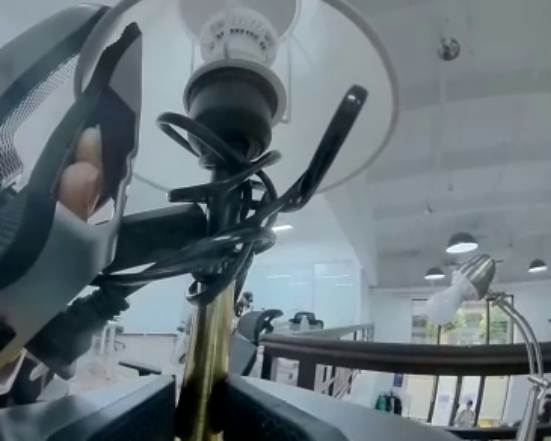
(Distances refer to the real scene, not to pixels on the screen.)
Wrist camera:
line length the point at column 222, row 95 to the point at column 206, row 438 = 18.6 centimeters
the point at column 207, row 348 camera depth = 8.8 centimeters
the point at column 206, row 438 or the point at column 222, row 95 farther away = The point at column 222, row 95
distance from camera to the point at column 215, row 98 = 13.0 centimeters
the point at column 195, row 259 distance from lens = 9.5 centimeters
